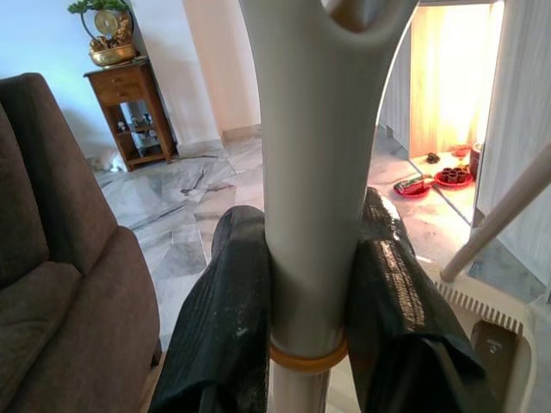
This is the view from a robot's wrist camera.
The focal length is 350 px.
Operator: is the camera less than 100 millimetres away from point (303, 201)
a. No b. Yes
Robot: b
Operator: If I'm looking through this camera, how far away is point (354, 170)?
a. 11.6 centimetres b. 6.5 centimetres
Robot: b
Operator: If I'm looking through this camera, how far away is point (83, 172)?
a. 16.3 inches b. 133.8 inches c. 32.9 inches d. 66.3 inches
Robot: c
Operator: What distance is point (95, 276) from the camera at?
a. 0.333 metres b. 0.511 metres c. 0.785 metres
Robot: c
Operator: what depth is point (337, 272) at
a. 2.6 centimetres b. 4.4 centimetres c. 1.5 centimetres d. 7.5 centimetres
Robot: d
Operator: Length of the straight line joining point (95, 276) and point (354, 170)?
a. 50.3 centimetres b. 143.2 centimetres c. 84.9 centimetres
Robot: c
